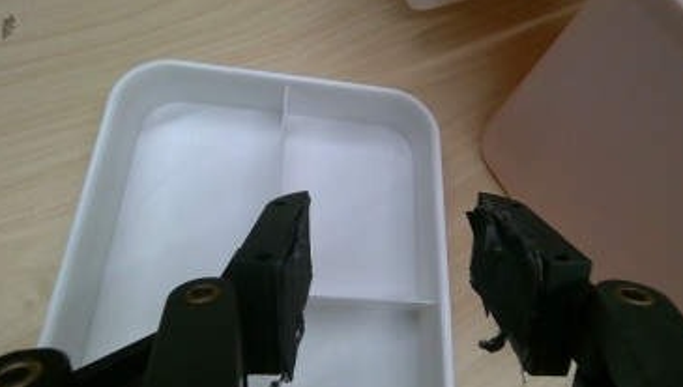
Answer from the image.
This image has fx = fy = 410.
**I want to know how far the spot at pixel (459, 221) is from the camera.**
Close to 222 millimeters.

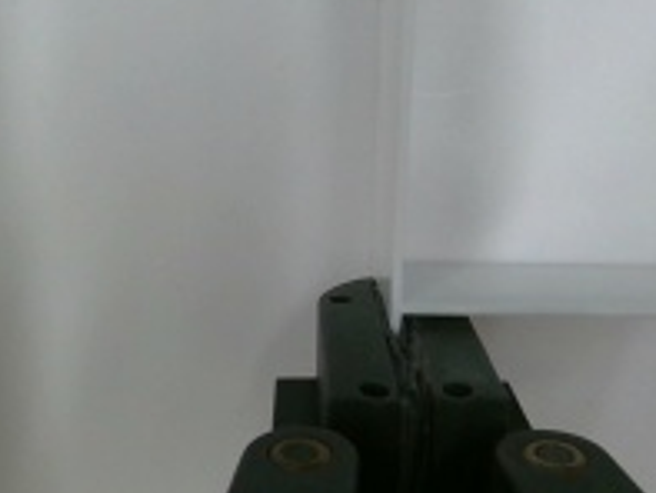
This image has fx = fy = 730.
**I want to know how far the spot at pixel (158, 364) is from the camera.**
Close to 160 millimeters.

